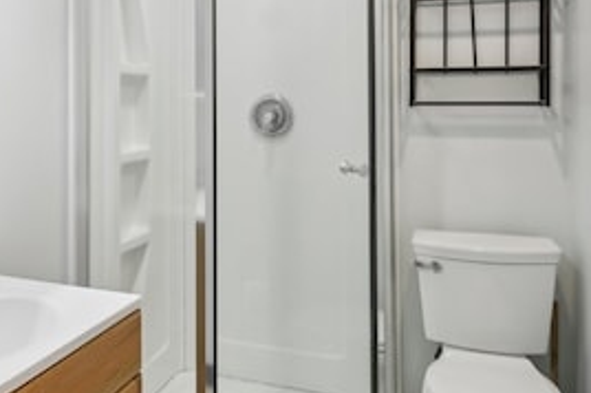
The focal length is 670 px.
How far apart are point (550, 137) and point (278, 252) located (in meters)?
1.10

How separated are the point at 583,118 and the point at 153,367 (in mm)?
1804

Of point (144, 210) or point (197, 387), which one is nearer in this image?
point (197, 387)

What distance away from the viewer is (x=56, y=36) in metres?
2.01

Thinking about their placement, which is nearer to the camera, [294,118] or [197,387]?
[197,387]

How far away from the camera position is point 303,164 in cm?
265

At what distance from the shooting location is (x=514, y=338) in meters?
2.61

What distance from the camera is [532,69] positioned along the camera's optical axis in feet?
8.64

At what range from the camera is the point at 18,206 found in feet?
6.16

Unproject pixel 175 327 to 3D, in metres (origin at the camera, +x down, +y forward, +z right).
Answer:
(0.54, 2.85, -0.52)

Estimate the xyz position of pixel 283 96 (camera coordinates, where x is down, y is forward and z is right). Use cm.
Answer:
(-39, 259, -5)

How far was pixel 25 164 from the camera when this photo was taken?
6.22ft

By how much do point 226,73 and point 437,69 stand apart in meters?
0.88

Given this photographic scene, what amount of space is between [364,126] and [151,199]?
91 centimetres

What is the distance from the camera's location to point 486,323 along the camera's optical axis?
8.56ft

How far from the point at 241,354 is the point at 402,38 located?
137cm

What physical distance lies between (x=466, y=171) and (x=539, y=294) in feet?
1.67

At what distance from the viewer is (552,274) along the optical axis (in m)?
2.60

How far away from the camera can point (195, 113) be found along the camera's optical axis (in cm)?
213

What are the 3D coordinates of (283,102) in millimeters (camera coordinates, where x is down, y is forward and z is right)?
(-365, 2594, -55)
